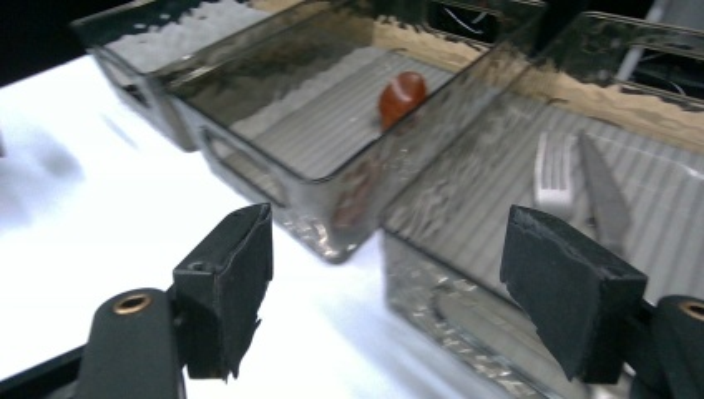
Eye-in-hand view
[request] The red spoon at (x=402, y=95) vs the knife at (x=606, y=195): is the first one nearer the camera?
A) Yes B) No
[reply] B) No
[request] How far does the fork at (x=552, y=170) lie from the point of view of this shot?
A) 0.265 m B) 0.158 m C) 0.094 m D) 0.056 m
[reply] A) 0.265 m
[request] What's the distance from my viewpoint to the spot at (x=415, y=165)?
A) 0.743 m B) 0.422 m C) 0.136 m D) 0.239 m
[reply] D) 0.239 m
[request] Estimate the distance between the camera and the spot at (x=77, y=285).
A) 0.116 m B) 0.235 m
[reply] B) 0.235 m
[request] I want to know how far the spot at (x=146, y=183) is from the camera.
A) 0.556 m B) 1.053 m C) 0.155 m D) 0.293 m
[reply] D) 0.293 m
[request] Where along the depth axis is the spot at (x=226, y=24), counting from the camera?
A) 0.874 m B) 0.222 m C) 1.735 m D) 0.440 m
[reply] D) 0.440 m
[request] In terms of depth, which comes first from the camera: the spot at (x=573, y=125) or the spot at (x=312, y=223)?
A) the spot at (x=312, y=223) B) the spot at (x=573, y=125)
[reply] A) the spot at (x=312, y=223)
